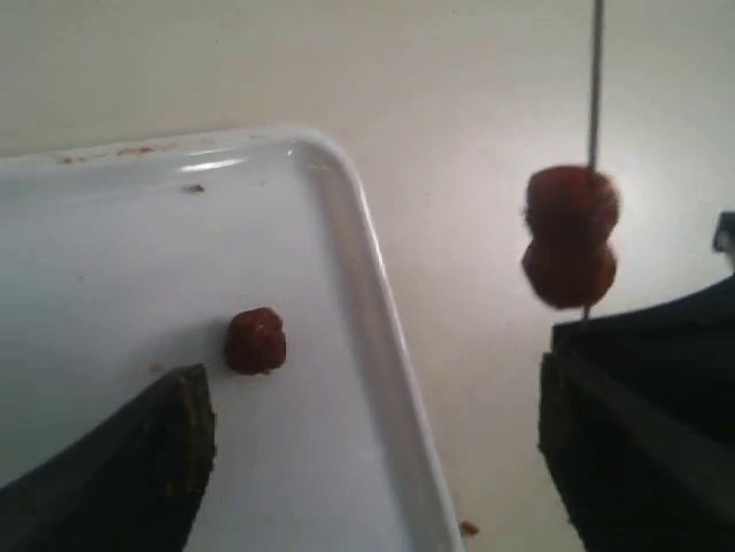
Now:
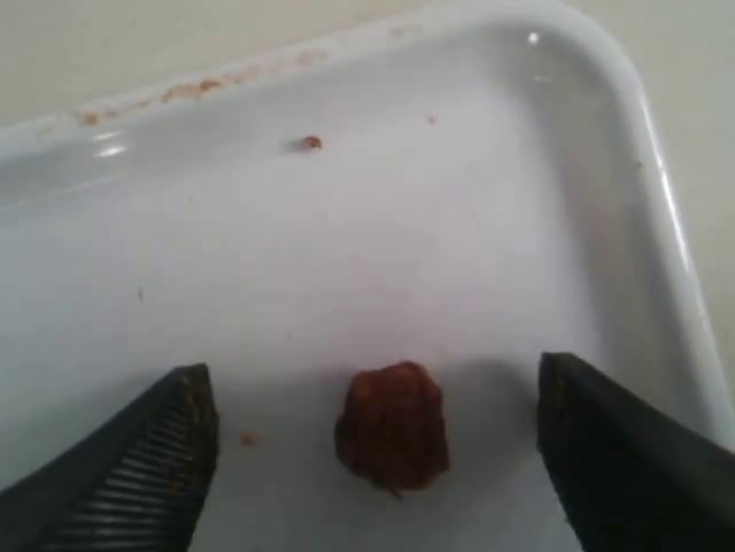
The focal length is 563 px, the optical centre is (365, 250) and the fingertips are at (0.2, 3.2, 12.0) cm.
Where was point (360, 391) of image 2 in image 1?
[243, 322]
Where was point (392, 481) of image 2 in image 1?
[264, 366]
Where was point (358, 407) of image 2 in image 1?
[245, 329]
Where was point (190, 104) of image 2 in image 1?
[133, 159]
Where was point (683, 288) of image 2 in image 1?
[379, 267]
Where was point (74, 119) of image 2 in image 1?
[54, 159]
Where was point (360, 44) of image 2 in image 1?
[232, 139]
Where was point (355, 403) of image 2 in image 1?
[241, 328]
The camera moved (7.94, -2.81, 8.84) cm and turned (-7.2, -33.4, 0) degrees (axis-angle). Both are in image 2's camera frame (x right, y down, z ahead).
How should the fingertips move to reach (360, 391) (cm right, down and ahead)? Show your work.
Same point in image 1: (243, 322)
Lens distortion: small
With the camera's turn undone = (243, 322) rotated by (7.2, 33.4, 0) degrees = (583, 251)
Parallax in x = 583 - 360 = 223 px
Pixels from centre = 583 - 365 = 218 px
Depth = (focal length * move right - pixels from centre * move ahead) / parallax = (563 * 7.94 - 218 * 8.84) / 223 = (4470.22 - 1927.12) / 223 = 2543.1 / 223 = 11.4 cm
Right of the camera = (x - centre x) * depth / focal length = (360 - 365) * 11.4 / 563 = -0.1 cm
Down from the camera = (y - centre y) * depth / focal length = (391 - 250) * 11.4 / 563 = 2.9 cm
Offset = (right, down, depth) - fingertips = (-0.1, 2.9, 11.4) - (0.2, 3.2, 12.0) = (-0.3, -0.3, -0.6) cm
Would the fingertips close on that exact spot? yes
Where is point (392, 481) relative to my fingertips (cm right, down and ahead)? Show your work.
Same point in image 1: (264, 366)
Lens distortion: small
With the camera's turn undone = (264, 366) rotated by (7.2, 33.4, 0) degrees = (606, 297)
Parallax in x = 606 - 392 = 214 px
Pixels from centre = 606 - 365 = 241 px
Depth = (focal length * move right - pixels from centre * move ahead) / parallax = (563 * 7.94 - 241 * 8.84) / 214 = (4470.22 - 2130.44) / 214 = 2339.78 / 214 = 10.9 cm
Right of the camera = (x - centre x) * depth / focal length = (392 - 365) * 10.9 / 563 = 0.5 cm
Down from the camera = (y - centre y) * depth / focal length = (481 - 250) * 10.9 / 563 = 4.5 cm
Offset = (right, down, depth) - fingertips = (0.5, 4.5, 10.9) - (0.2, 3.2, 12.0) = (0.3, 1.3, -1.1) cm
Would the fingertips close on that exact spot? yes
